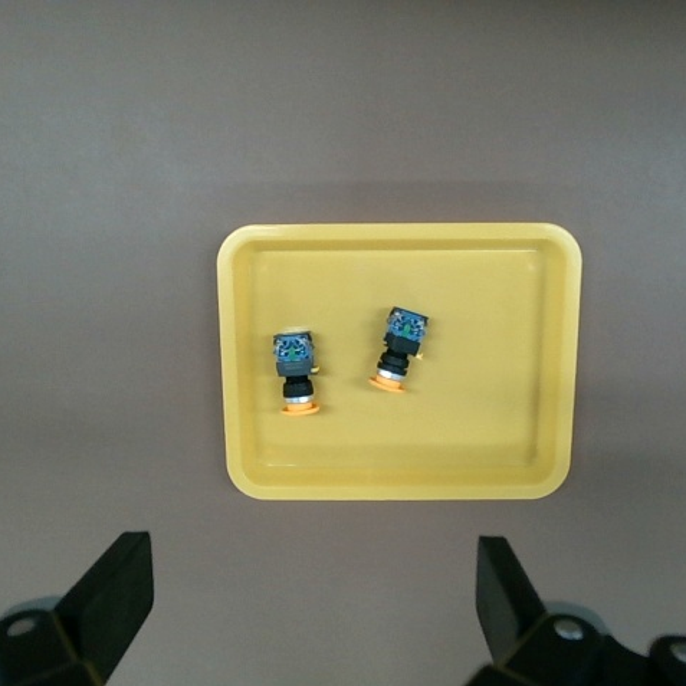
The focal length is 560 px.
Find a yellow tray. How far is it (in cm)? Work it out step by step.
Pixel: (479, 424)
Opposite edges: (222, 360), (574, 360)
Apparent size = 574 - 222 = 352 px
True size ≈ 33.3 cm
Distance from the camera = focal length × true size / apparent size = 560 × 33.3 / 352 = 53.0 cm
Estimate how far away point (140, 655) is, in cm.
61.0
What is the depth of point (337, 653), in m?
0.604
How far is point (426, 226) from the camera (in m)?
0.507
